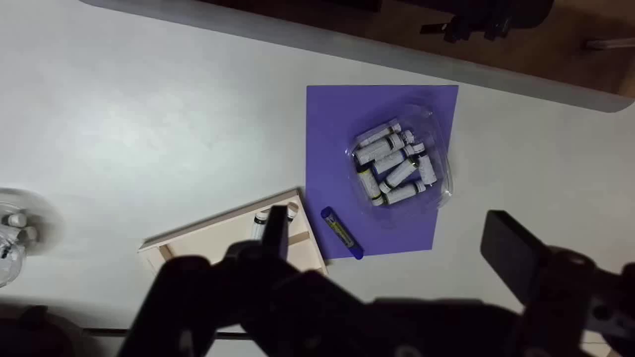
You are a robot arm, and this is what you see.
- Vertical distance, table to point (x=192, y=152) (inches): 0.0
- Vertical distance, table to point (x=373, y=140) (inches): 1.2
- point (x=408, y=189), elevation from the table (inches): 0.9
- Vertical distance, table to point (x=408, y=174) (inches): 1.4
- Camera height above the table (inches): 22.7
